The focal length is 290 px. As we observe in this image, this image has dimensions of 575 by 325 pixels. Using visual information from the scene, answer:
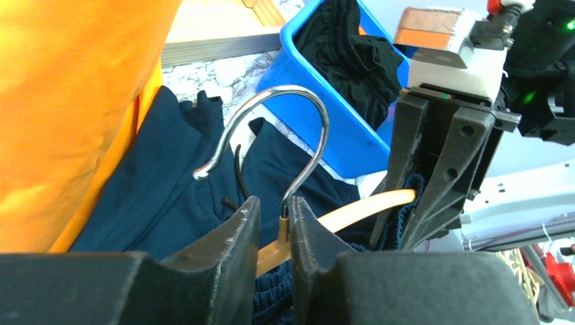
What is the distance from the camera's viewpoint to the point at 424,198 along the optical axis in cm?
21.3

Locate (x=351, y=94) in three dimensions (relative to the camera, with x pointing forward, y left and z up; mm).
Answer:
(572, -120, 140)

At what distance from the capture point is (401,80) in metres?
0.702

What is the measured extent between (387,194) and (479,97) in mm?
88

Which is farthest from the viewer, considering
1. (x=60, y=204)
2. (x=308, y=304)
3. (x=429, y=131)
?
(x=429, y=131)

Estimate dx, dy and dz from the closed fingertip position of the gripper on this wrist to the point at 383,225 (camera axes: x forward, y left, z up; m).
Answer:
(0.079, -0.080, -0.028)

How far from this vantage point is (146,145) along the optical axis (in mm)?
297

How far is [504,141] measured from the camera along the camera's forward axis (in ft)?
2.229

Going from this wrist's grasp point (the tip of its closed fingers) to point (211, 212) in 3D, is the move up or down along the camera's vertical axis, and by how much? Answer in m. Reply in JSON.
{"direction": "down", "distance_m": 0.038}

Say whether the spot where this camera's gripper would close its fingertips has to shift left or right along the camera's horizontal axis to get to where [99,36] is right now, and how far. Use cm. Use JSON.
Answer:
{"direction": "left", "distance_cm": 7.0}

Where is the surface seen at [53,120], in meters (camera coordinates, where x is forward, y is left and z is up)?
(0.130, 0.106, 0.021)

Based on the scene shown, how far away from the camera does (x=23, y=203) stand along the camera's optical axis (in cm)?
15.4

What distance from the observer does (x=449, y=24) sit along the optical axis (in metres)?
0.163

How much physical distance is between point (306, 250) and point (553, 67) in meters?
0.272

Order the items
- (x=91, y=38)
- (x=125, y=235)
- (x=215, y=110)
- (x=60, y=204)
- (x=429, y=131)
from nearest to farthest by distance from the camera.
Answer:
(x=91, y=38)
(x=60, y=204)
(x=429, y=131)
(x=125, y=235)
(x=215, y=110)

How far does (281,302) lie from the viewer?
20.0cm

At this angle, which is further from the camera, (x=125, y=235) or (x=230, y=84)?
(x=230, y=84)

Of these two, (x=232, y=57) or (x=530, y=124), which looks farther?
(x=232, y=57)

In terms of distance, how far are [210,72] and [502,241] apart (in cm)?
78.9

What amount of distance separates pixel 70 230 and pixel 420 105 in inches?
11.18

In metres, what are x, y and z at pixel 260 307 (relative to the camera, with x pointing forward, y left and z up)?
(0.190, 0.019, -0.092)

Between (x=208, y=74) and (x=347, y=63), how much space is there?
10.56 inches

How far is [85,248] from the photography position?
0.237 m

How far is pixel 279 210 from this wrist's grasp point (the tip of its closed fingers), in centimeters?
28.0

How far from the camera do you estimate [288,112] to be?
49.1 centimetres

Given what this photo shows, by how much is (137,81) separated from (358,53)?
48.3cm

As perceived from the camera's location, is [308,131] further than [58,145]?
Yes
